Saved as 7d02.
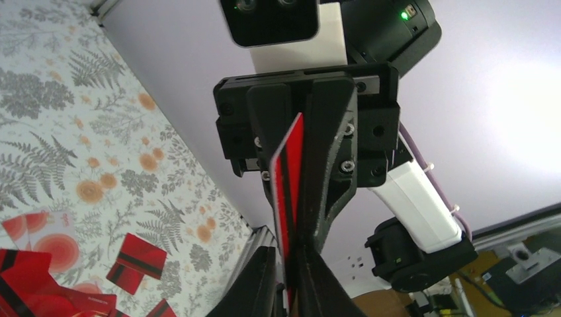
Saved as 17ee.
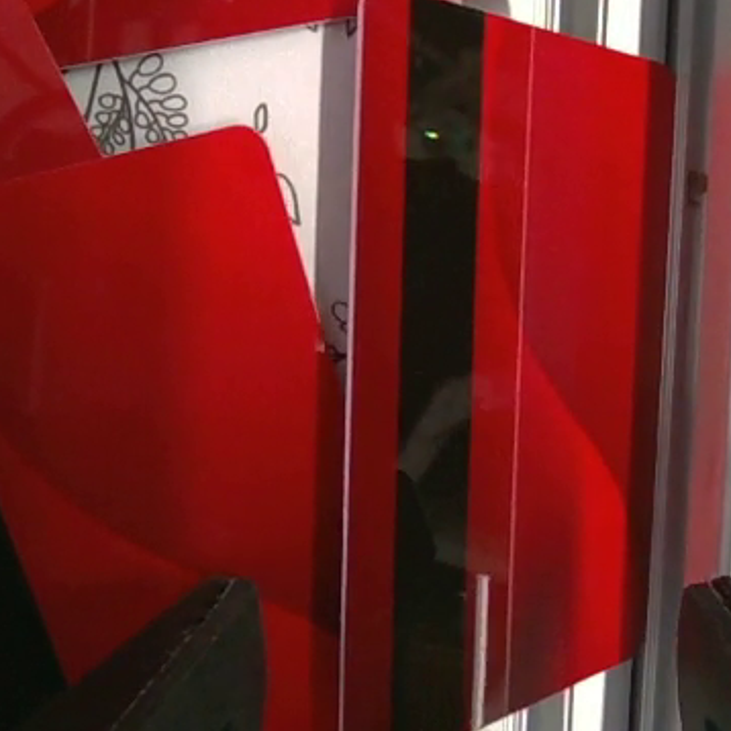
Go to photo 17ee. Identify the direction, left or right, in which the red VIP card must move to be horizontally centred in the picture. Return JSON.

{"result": "left"}

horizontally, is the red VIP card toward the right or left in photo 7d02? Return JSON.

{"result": "left"}

